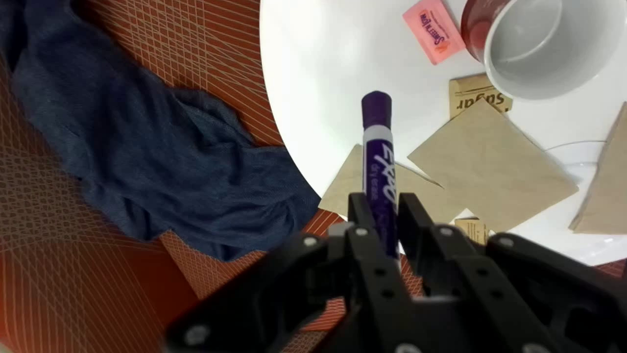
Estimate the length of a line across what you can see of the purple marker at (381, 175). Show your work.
Real size: about 1.6 cm
Edge pixels: (363, 176), (394, 175)
Size in pixels = sqrt((394 - 363)^2 + (176 - 175)^2) = 31 px
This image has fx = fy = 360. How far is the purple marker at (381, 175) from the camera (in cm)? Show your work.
Depth = focal length * real size / size in pixels = 360 * 1.6 / 31 = 18.6 cm
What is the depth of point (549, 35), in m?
0.343
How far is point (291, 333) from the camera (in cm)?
11.2
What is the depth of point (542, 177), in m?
0.428
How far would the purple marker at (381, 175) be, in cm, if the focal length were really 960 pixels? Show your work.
Depth = focal length * real size / size in pixels = 960 * 1.6 / 31 = 49.5 cm
